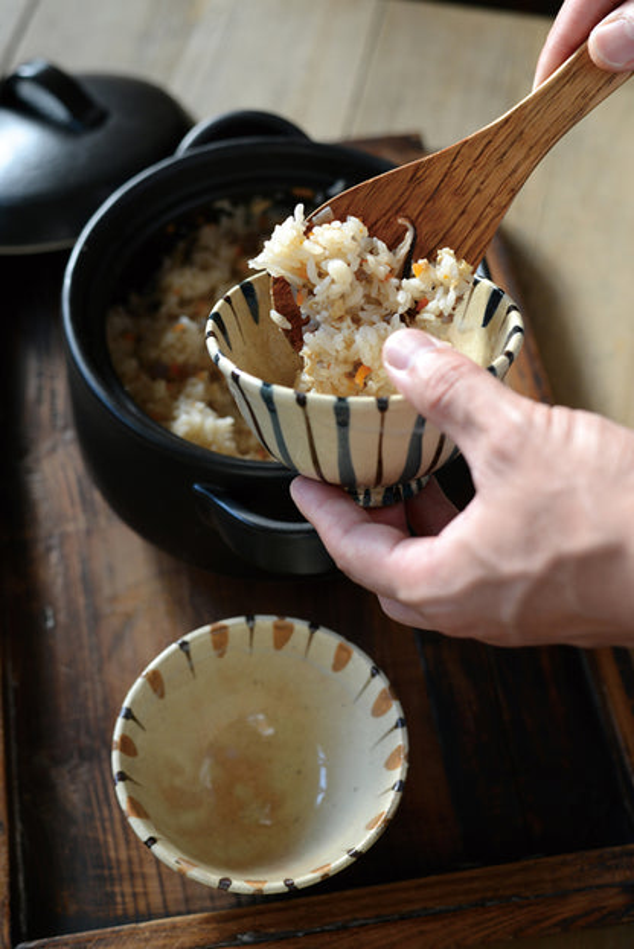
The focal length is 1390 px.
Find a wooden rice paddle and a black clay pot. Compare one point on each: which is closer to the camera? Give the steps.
Wooden rice paddle: at (470, 172), depth ~ 54.4 cm
Black clay pot: at (113, 424), depth ~ 60.5 cm
Comparison: 54.4 < 60.5
Answer: wooden rice paddle
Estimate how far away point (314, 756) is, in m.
0.596
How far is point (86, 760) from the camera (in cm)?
62.1
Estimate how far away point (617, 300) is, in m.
0.807
